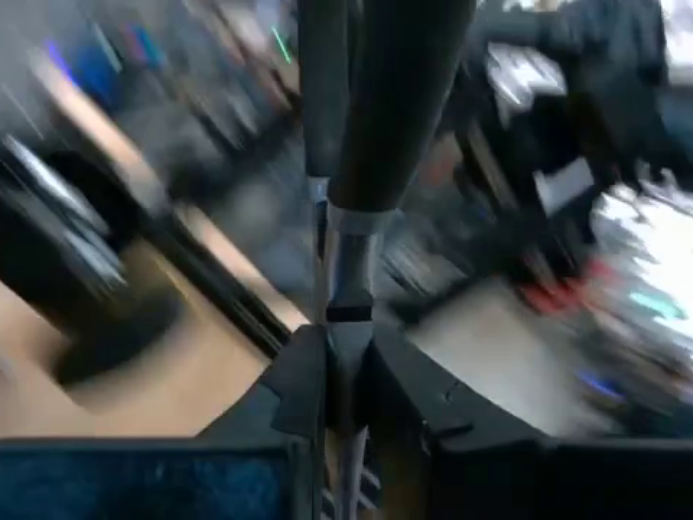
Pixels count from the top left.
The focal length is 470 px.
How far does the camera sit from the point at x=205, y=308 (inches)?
26.4 in
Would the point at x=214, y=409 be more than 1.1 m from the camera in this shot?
No
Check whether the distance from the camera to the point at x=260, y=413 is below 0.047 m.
No
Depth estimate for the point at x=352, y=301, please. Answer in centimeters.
9.1 cm
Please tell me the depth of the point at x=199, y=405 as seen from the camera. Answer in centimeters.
54.1 cm
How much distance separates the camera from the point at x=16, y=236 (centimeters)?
26.5 cm
